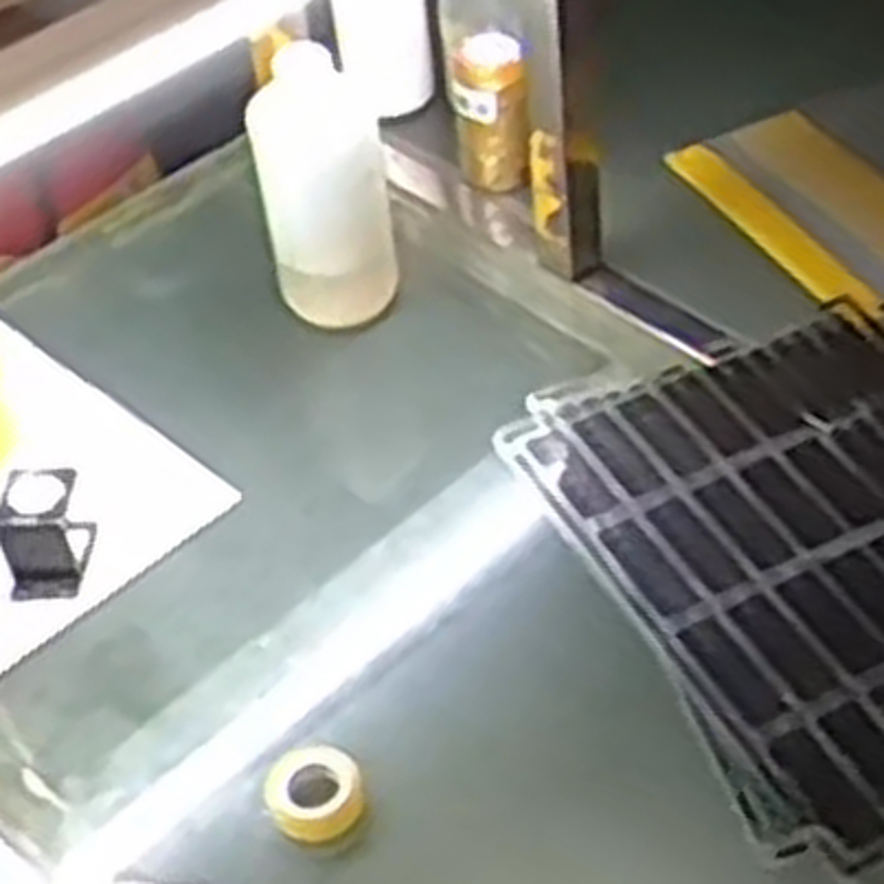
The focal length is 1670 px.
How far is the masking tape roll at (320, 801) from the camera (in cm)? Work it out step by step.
Edges: (262, 795), (367, 795)
Actual span ≈ 4.8 cm
Span in the image = 367 − 262 = 105 px
Distance from the camera = focal length × actual span / span in the image = 1670 × 4.8 / 105 = 76.3 cm
